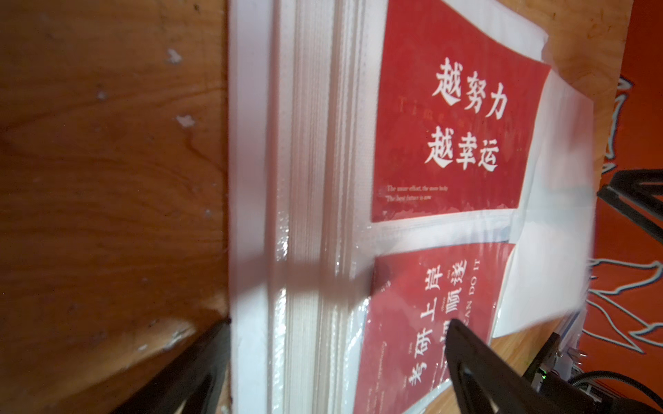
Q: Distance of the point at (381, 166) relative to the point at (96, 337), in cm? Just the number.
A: 11.1
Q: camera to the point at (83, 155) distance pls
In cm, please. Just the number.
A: 6.3
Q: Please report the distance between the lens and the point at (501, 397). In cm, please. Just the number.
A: 6.4
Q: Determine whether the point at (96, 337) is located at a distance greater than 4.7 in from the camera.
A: Nope.
